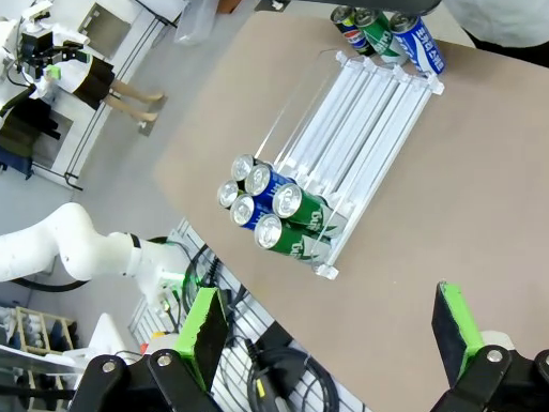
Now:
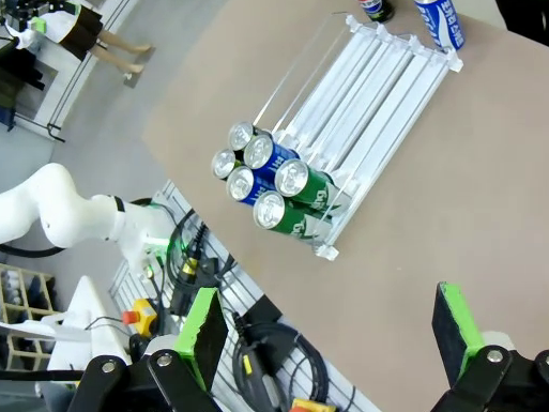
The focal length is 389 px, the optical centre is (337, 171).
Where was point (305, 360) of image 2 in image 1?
[316, 381]
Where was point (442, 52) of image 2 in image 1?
[424, 78]
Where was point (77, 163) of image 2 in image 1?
[95, 208]
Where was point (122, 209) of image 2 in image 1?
[138, 245]
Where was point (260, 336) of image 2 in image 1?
[272, 361]
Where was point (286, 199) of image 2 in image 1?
[283, 221]
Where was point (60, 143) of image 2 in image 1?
[78, 192]
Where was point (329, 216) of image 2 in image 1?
[326, 237]
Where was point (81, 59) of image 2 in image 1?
[96, 109]
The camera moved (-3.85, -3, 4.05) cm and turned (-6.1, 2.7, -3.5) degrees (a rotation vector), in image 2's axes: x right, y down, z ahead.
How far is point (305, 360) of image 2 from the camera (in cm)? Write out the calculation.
In image 1: (316, 381)
Lens distortion: too large to triangulate
Depth by eye ~ 72.1 cm
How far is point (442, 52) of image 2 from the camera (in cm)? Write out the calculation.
In image 1: (424, 78)
Lens distortion: too large to triangulate
Depth by eye ~ 60.9 cm
